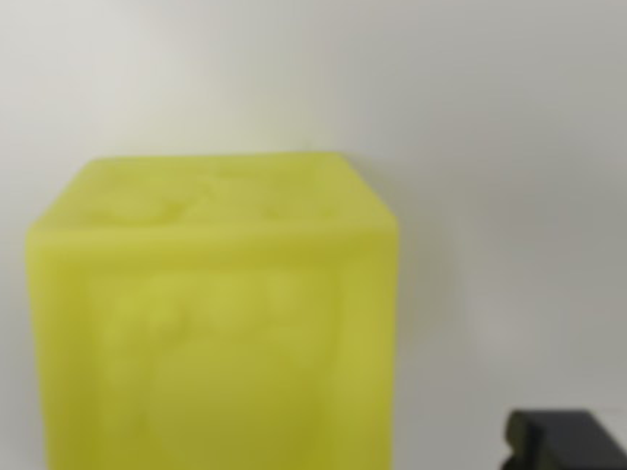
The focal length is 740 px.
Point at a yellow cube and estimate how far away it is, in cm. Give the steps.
Location: (213, 294)
Edges: (36, 351), (392, 347)
Span in pixels = sqrt((392 - 36)**2 + (351 - 347)**2) = 356 px
Real span ~ 5.4 cm
Distance = focal length * real span / span in pixels = 740 * 5.4 / 356 = 11.2 cm
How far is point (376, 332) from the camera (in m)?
0.112
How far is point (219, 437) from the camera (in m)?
0.117
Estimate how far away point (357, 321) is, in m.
0.111
